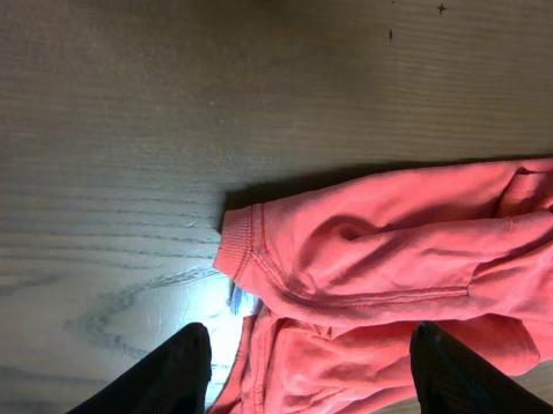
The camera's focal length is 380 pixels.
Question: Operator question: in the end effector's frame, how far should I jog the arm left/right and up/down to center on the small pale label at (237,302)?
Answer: Left 48 millimeters / down 88 millimeters.

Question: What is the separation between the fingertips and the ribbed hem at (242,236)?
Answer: 123 millimeters.

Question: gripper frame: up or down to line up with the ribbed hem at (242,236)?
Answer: Down.

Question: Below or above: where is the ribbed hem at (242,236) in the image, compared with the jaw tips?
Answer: Above.

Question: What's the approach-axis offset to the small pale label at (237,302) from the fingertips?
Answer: 120 millimeters.

